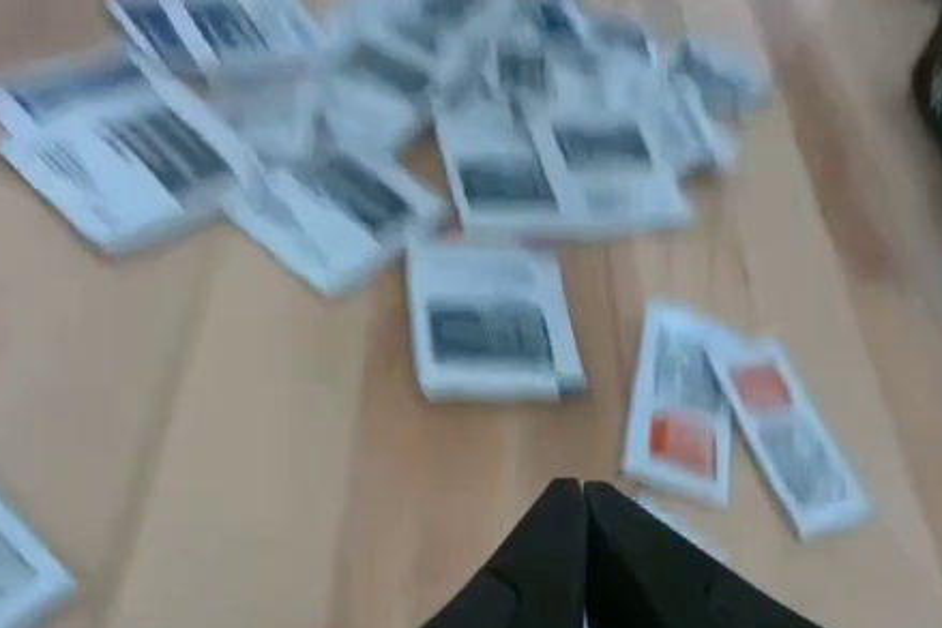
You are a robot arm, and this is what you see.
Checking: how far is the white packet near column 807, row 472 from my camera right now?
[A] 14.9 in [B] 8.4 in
B
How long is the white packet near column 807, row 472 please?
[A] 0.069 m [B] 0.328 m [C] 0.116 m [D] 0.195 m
A
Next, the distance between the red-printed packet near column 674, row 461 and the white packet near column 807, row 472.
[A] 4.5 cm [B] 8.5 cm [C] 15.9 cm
A
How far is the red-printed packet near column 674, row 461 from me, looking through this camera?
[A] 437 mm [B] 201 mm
B
